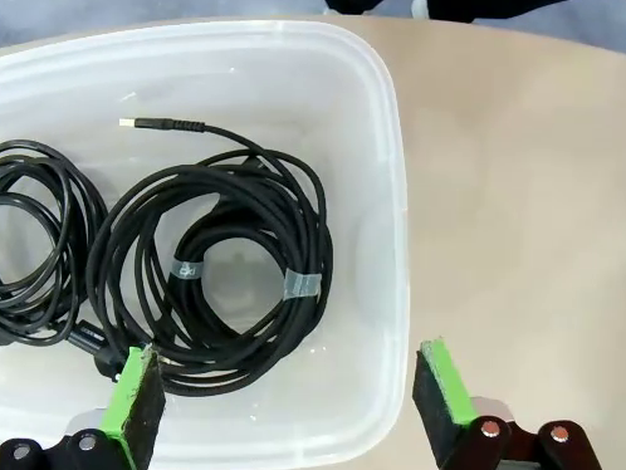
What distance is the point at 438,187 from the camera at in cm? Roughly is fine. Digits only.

32

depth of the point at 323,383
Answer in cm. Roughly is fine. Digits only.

32

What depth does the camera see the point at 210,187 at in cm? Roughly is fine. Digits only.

26

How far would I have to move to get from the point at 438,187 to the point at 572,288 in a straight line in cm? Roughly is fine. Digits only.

15

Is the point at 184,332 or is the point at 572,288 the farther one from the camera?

point at 572,288

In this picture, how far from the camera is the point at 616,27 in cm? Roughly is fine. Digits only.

120

